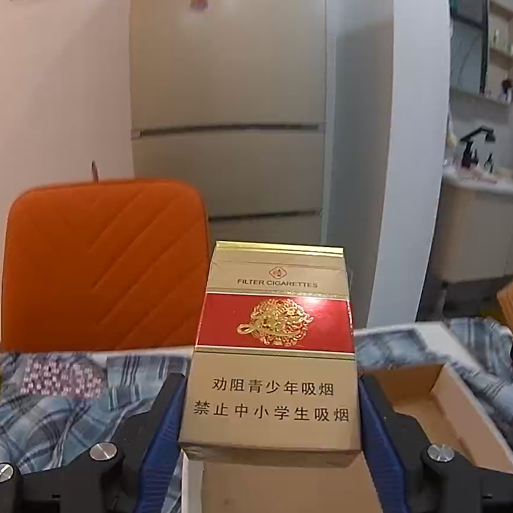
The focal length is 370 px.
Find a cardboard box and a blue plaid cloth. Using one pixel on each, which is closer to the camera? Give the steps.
Cardboard box: at (274, 377), depth: about 11.3 cm
Blue plaid cloth: at (31, 430), depth: about 23.8 cm
Compare the depths: 11.3 < 23.8
Closer: cardboard box
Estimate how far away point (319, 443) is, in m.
0.10
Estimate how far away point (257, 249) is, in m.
0.15
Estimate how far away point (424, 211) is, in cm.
118.8
